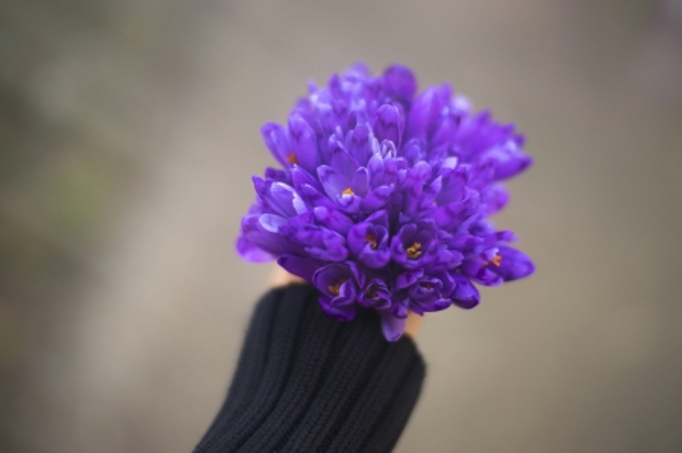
So how far away from us is the purple flower bouquet in this picture, in millimetres? Number only.
374
Estimate depth: the purple petal seen at 303,143. In millimetres, please. Number only.
387
the camera and pixel 509,256 more than 190 mm apart?
yes
What's the camera's distance to pixel 362,176, in millimetres? Number only.
371
Check: pixel 420,123 nearer than 200 mm to camera?
no
